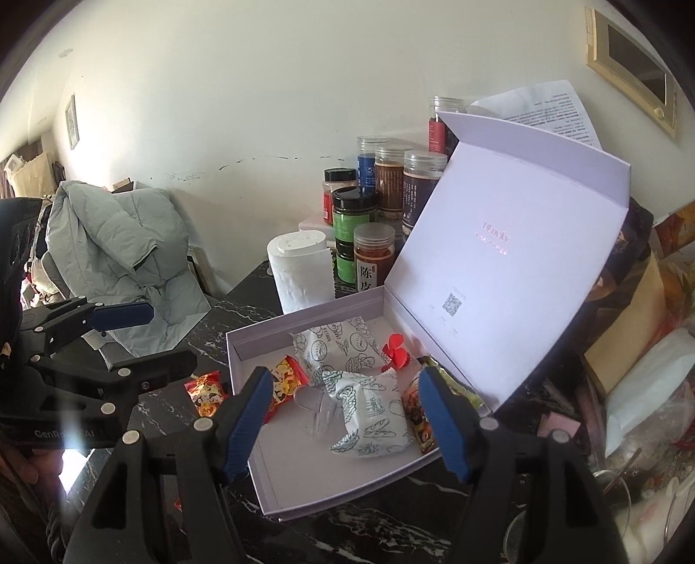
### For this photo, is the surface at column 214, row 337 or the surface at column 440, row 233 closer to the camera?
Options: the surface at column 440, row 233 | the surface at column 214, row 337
the surface at column 440, row 233

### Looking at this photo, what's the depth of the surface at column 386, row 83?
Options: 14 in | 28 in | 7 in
14 in

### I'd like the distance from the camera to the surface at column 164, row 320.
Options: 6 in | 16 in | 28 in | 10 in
28 in

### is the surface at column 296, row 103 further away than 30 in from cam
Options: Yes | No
No

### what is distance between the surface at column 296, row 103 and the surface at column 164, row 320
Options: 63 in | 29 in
29 in

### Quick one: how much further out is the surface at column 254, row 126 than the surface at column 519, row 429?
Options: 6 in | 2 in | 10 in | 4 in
10 in

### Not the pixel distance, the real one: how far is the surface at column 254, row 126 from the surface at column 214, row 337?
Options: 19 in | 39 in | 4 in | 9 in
19 in

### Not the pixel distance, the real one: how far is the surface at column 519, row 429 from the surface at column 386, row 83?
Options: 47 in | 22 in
22 in

